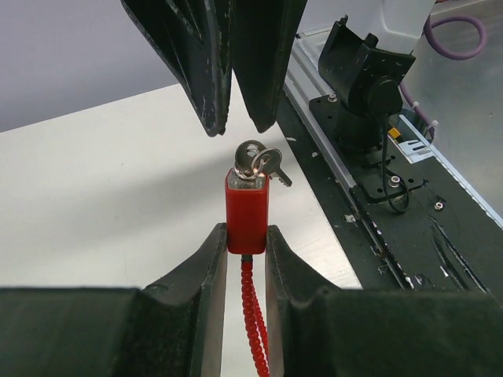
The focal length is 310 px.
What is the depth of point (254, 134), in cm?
45.2
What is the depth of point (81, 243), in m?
0.373
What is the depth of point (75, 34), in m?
0.504
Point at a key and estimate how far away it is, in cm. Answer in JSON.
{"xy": [271, 156], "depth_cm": 12.8}
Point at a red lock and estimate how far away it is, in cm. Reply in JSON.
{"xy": [247, 196], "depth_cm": 12.1}
